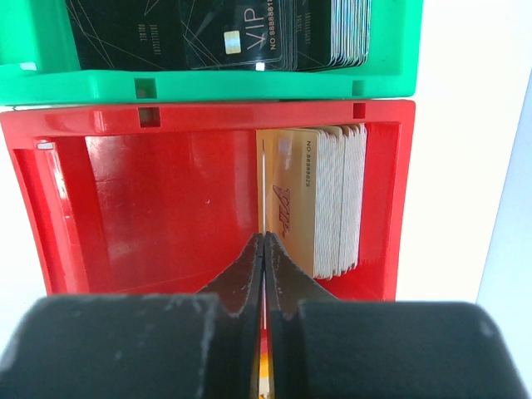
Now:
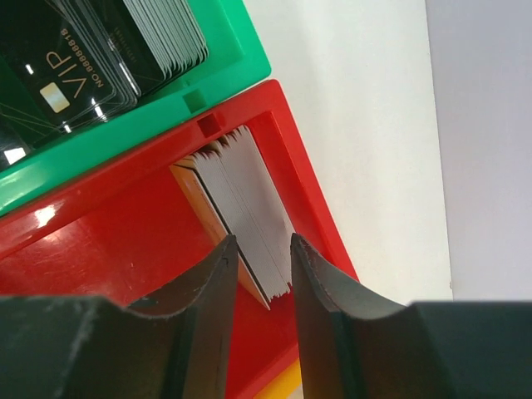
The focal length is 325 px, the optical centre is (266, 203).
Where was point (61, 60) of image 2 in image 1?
[254, 17]
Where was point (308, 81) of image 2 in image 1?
hidden
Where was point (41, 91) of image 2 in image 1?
[225, 34]
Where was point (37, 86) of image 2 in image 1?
[224, 29]
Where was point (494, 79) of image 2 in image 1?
out of view
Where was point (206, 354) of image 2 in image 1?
on the gripper
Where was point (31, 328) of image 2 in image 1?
on the gripper
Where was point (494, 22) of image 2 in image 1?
out of view
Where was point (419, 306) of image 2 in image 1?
on the gripper
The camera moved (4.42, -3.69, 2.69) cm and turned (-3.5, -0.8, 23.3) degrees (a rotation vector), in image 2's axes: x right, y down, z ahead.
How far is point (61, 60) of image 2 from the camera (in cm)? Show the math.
Same point in image 1: (254, 17)
Lens distortion: small
Corrected for the turn = (254, 17) rotated by (3.5, 0.8, -23.3) degrees = (179, 11)
Shift in x = 179 - 61 = 118 px
Pixels from centre = 179 - 266 = -87 px
Depth = (focal length * move right - pixels from centre * move ahead) / shift = (325 * 4.42 - (-87) * 2.69) / 118 = (1436.5 - (-234.03)) / 118 = 1670.53 / 118 = 14.2 cm
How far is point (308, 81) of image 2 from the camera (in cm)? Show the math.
Same point in image 1: hidden, so can't triangulate
Depth by eye ≈ 22.5 cm
